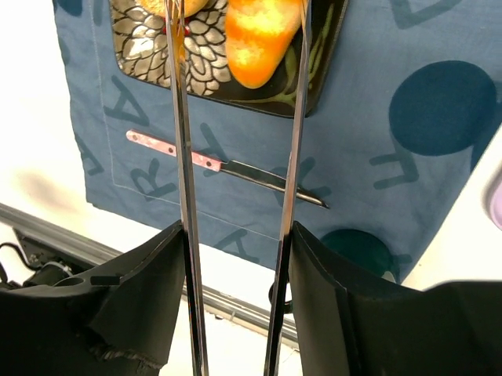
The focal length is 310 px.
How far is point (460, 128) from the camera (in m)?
0.233
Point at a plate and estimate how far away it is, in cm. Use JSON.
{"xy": [149, 42], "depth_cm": 27.3}
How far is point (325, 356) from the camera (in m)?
0.075
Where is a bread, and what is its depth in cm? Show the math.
Pixel: (260, 36)
Edge pixels: (225, 44), (289, 44)
Span in the image = 289 − 225 = 64 px
Physical span ≈ 4.9 cm
Depth = focal length × physical span ÷ span in the image = 310 × 4.9 ÷ 64 = 23.7 cm
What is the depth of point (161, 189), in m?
0.375
